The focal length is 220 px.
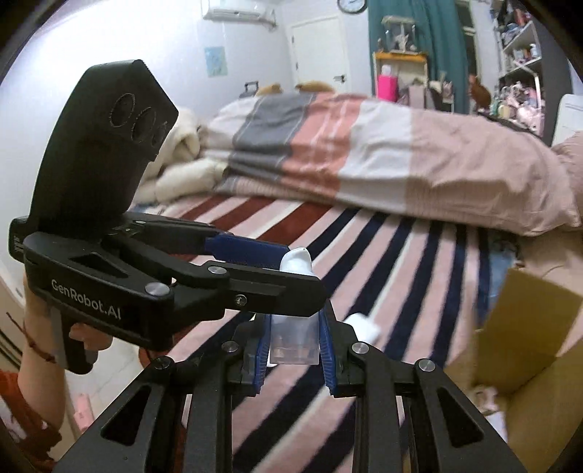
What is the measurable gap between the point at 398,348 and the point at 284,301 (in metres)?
0.26

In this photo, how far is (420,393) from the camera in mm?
49

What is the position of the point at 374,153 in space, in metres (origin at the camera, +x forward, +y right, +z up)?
(0.460, 0.191, 0.217)

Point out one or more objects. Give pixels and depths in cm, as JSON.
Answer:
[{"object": "white earbud case", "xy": [363, 326], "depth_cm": 27.7}, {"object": "striped blanket", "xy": [394, 262], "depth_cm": 37.9}, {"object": "white pump bottle", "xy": [293, 342], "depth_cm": 9.9}]

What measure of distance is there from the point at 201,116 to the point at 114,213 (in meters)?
2.54

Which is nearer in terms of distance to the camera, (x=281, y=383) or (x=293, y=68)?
(x=281, y=383)

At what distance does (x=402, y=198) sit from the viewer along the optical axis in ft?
1.43

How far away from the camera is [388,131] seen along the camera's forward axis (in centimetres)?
45.5

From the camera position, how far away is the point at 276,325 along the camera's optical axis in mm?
98

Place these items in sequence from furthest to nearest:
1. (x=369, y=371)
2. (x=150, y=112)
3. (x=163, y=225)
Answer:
(x=163, y=225) → (x=150, y=112) → (x=369, y=371)

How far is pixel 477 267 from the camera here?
1.084ft

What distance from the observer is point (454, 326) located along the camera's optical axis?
25.5 cm

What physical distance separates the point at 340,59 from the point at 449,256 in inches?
124.22

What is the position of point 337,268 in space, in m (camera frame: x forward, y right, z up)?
(0.385, 0.081, -0.035)

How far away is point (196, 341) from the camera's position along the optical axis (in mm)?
292

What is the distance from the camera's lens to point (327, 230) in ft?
1.56

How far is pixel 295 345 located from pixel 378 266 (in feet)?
1.04

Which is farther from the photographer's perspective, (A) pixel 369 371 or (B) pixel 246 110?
(B) pixel 246 110
